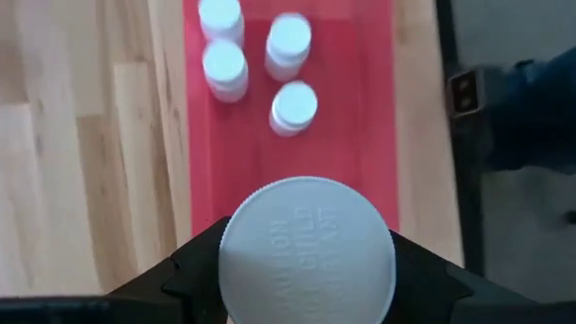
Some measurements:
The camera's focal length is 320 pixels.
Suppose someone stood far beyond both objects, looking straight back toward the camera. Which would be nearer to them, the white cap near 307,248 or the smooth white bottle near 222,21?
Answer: The smooth white bottle
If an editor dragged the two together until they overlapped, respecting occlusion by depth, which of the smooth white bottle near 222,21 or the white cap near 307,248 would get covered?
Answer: The smooth white bottle
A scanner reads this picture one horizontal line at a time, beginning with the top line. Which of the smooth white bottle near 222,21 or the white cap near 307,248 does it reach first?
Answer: The smooth white bottle
